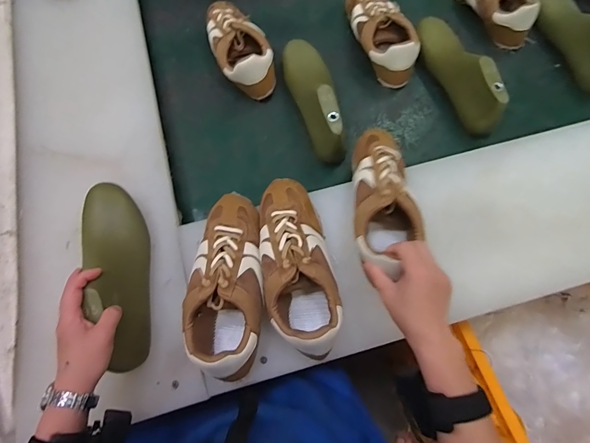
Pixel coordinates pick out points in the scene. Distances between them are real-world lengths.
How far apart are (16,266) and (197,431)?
0.350 metres

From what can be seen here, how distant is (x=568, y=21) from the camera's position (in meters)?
0.686

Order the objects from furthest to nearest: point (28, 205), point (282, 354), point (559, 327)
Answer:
point (559, 327), point (28, 205), point (282, 354)

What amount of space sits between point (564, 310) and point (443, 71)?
0.635m

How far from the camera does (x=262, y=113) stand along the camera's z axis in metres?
0.679

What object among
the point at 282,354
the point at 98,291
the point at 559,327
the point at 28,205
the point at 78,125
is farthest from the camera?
the point at 559,327

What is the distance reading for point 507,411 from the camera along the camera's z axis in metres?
0.566

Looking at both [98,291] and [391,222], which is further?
[391,222]

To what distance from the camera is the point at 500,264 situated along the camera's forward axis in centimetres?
54.0

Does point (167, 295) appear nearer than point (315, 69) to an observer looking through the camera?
Yes

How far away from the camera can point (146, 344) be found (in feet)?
1.563

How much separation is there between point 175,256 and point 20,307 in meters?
0.220

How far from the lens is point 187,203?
601 millimetres

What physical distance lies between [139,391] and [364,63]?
0.686m

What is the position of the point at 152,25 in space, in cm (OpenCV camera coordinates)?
(-29.8, -40.6, 73.1)

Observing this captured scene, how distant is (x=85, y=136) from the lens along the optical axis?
1.976ft

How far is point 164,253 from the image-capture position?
52.2 centimetres

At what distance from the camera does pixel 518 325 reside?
0.815 metres

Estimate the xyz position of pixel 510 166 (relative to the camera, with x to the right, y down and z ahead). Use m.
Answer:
(0.340, -0.087, 0.576)

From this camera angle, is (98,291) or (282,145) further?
(282,145)

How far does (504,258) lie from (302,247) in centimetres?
30.9

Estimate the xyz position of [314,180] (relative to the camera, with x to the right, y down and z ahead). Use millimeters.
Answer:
(32, -70, 617)

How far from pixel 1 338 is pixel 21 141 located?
0.313m
